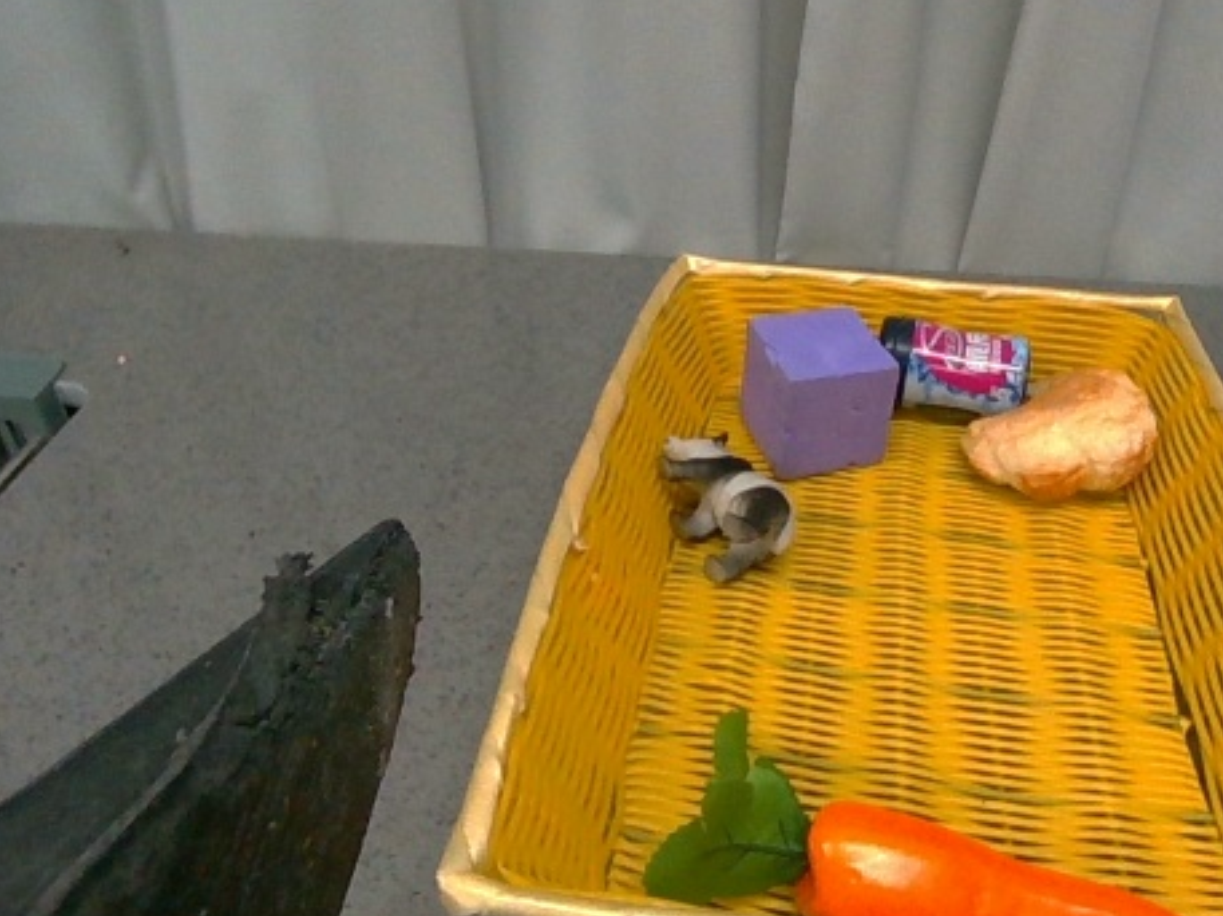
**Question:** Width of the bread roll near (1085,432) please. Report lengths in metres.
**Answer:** 0.05m

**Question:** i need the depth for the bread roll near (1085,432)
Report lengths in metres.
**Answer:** 0.49m

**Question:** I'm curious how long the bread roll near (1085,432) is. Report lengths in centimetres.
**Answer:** 8cm

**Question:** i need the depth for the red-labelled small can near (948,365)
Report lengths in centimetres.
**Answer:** 55cm

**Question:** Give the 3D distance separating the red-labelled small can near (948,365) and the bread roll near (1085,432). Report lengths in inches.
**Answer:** 3in

